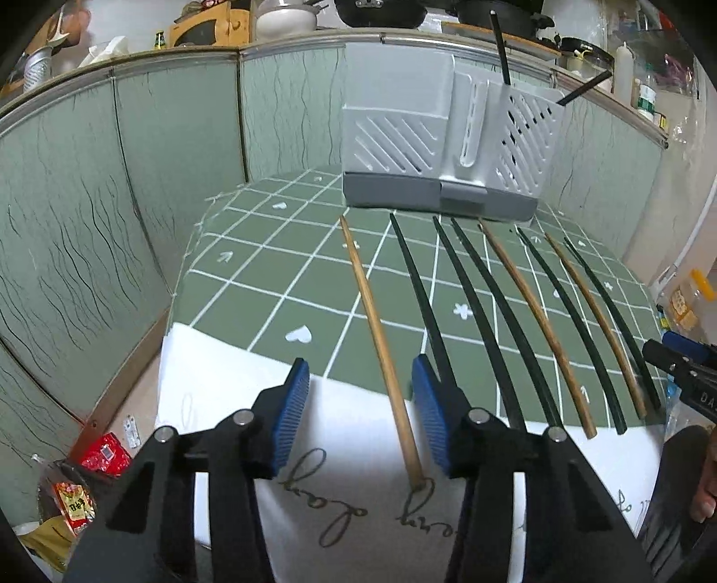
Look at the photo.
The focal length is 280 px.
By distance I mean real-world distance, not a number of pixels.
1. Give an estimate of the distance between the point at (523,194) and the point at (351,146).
That's roughly 201 mm.
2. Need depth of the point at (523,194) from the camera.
Roughly 263 mm from the viewpoint.
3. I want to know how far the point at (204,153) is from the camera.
The point at (204,153) sits about 621 mm away.
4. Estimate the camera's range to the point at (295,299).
The depth is 182 mm.
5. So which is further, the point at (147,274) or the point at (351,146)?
My answer is the point at (147,274).
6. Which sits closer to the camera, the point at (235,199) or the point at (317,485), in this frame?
Going with the point at (317,485).
